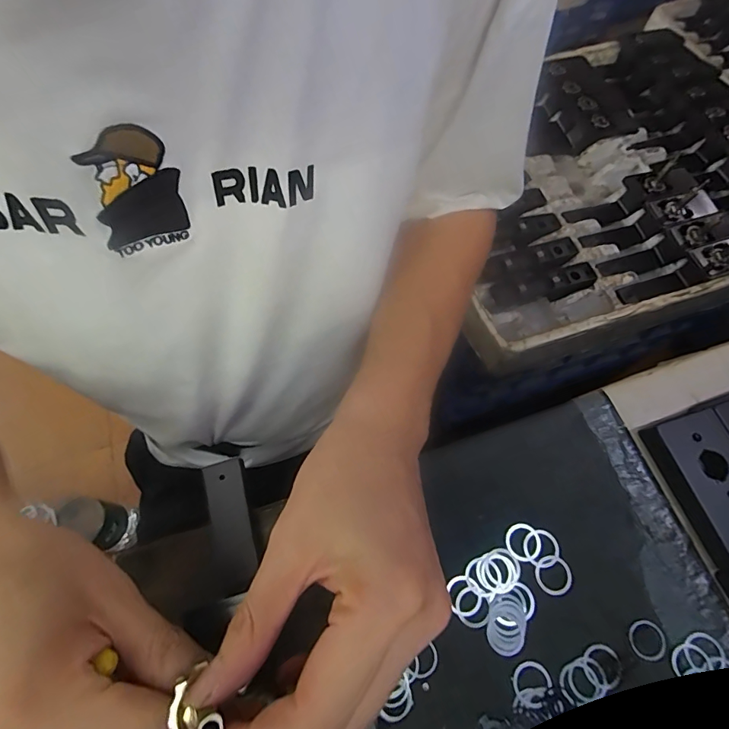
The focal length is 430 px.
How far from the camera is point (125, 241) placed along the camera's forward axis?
0.208 meters

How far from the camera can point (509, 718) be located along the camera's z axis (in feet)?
0.909

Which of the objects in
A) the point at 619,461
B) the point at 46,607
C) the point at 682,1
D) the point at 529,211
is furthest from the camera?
the point at 682,1

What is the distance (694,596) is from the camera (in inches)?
11.97

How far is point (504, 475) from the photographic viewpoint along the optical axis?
0.335 metres

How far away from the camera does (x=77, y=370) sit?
304 millimetres

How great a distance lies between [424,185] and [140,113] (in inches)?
7.70

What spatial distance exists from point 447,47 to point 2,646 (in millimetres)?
319

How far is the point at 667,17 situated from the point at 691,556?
1269mm

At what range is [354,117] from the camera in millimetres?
201

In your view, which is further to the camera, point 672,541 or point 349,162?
point 672,541

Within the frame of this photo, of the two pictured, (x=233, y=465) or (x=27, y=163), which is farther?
(x=233, y=465)

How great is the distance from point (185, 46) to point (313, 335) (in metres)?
0.186

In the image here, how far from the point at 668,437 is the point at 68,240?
15.65 inches

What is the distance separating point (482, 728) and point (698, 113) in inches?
34.46

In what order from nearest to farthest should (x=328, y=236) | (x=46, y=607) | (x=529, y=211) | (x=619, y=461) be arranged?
(x=46, y=607) → (x=328, y=236) → (x=619, y=461) → (x=529, y=211)

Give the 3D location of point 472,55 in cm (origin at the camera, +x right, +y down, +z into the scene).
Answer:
(5.5, -15.7, 21.8)

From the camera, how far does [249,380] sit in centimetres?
33.7

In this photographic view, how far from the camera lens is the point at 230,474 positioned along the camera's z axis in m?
0.308

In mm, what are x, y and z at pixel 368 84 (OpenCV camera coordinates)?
(2, -126, 193)

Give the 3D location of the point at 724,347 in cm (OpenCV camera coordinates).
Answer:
(31.5, -1.5, 37.6)

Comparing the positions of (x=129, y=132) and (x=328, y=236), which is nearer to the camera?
(x=129, y=132)

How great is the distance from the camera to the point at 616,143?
0.685 meters
